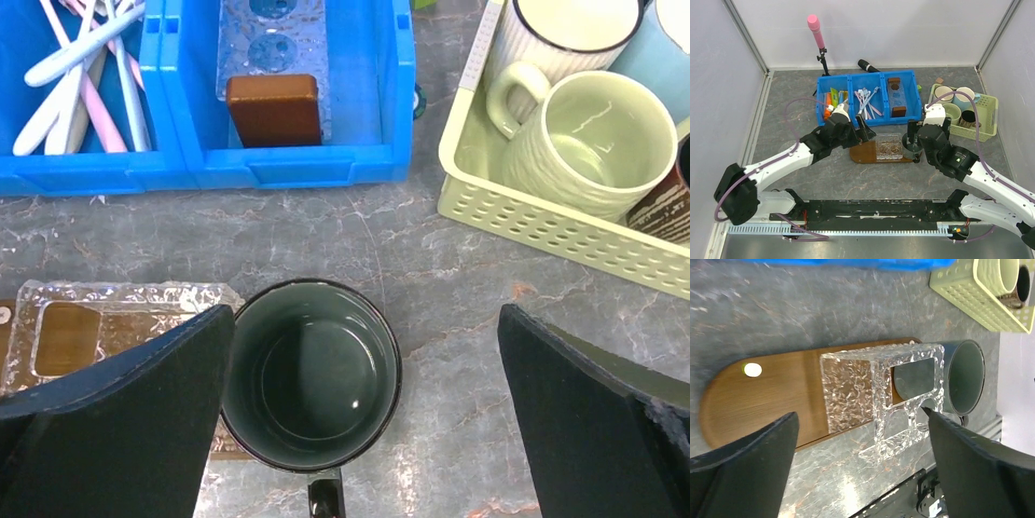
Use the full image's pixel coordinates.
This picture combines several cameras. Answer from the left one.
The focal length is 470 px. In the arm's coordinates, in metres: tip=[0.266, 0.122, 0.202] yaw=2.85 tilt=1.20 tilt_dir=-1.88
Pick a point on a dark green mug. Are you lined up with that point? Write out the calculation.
Dark green mug: at (309, 373)
Going straight down, the gripper lands at: (360, 361)
Gap right in the picture ≈ -0.032 m
Gap up in the picture ≈ -0.007 m
Picture right, in the arm's axes = (cos(yaw), sin(yaw)) = (cos(2.85), sin(2.85)) = (-0.958, 0.287)
Picture up, in the arm's axes = (-sin(yaw), cos(yaw)) = (-0.287, -0.958)
Move = gap right × picture right + gap up × picture up = -0.032 × (-0.958, 0.287) + (-0.007) × (-0.287, -0.958) = (0.033, -0.002) m
Target = tip + move = (0.266, 0.122) + (0.033, -0.002) = (0.299, 0.120) m
Length of the move = √(0.033² + (-0.002)²) = 0.033 m
Lined up (within 0.02 m)? 0.033 ≥ 0.02, so no
